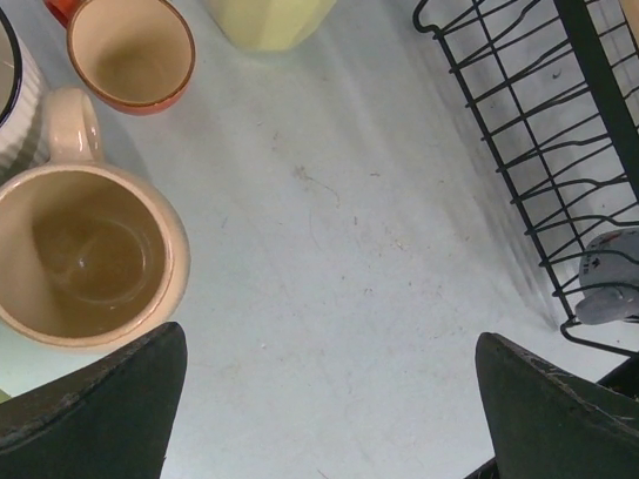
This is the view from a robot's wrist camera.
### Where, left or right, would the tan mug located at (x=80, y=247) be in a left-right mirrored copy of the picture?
Right

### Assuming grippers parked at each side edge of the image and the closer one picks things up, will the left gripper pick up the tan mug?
Yes

